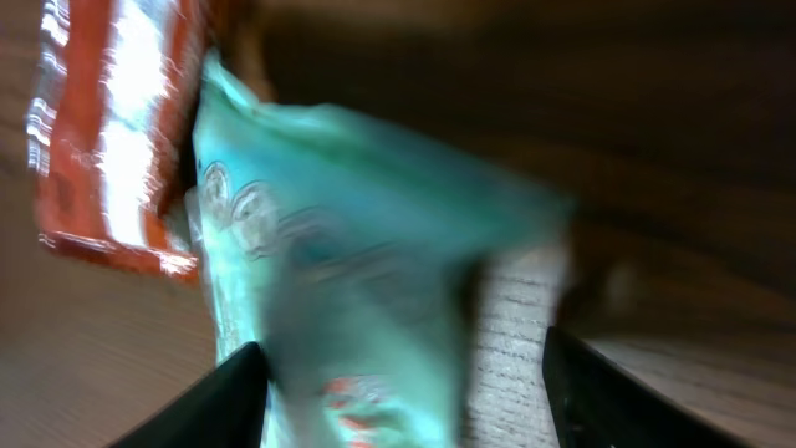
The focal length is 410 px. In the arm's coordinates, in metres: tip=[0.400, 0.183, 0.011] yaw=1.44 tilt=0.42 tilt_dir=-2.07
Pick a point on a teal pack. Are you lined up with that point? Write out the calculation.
Teal pack: at (352, 213)
Going straight down, the gripper lands at: (393, 370)
Offset right in the image: about -0.009 m
Offset up in the image: about 0.037 m
Image right, in the arm's axes = (cos(yaw), sin(yaw)) = (cos(1.44), sin(1.44)) = (0.130, 0.991)
Image up, in the arm's axes = (-sin(yaw), cos(yaw)) = (-0.991, 0.130)
Move = offset right * image right + offset up * image up = -0.009 * (0.130, 0.991) + 0.037 * (-0.991, 0.130) = (-0.038, -0.004) m
Goal = tip + move = (0.400, 0.183) + (-0.038, -0.004) = (0.362, 0.179) m
Distance to move = sqrt((-0.038)^2 + (-0.004)^2) = 0.038 m
Lined up (within 0.02 m)? 0.038 >= 0.02, so no
